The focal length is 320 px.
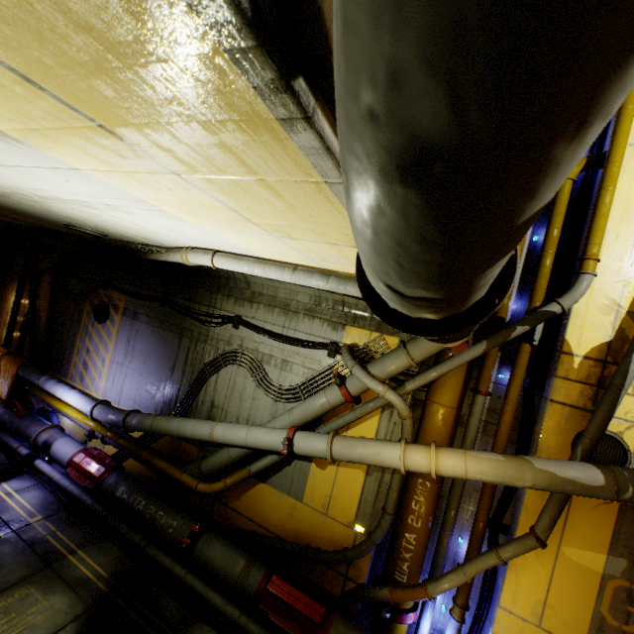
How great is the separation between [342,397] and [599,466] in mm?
4334

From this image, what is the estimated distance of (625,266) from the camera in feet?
18.9

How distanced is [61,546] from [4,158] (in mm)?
8600

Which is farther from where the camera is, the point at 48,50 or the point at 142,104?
the point at 142,104

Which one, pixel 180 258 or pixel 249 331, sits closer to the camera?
pixel 180 258

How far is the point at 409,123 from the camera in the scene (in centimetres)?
48

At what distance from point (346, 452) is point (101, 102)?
6234 millimetres

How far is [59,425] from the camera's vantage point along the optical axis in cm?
1073

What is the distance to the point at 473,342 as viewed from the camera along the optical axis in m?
6.49

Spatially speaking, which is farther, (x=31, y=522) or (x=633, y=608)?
(x=31, y=522)

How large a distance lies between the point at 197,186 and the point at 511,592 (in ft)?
27.8

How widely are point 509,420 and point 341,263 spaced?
5.15 meters

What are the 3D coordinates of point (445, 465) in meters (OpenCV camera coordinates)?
(2.24, 2.58, 5.53)

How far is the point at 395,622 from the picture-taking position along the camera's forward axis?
255 inches

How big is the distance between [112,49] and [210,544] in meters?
9.07

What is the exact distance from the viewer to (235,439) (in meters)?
7.28

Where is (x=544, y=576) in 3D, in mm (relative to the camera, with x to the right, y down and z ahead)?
(4166, 4747, 5809)

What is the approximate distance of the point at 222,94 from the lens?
109cm

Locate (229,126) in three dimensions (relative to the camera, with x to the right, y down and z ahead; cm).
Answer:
(-36, -77, 128)

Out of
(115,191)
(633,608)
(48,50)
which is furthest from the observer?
(633,608)

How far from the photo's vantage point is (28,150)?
228 cm

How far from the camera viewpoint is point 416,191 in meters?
0.58

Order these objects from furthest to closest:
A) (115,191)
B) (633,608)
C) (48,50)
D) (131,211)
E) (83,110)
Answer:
(633,608), (131,211), (115,191), (83,110), (48,50)
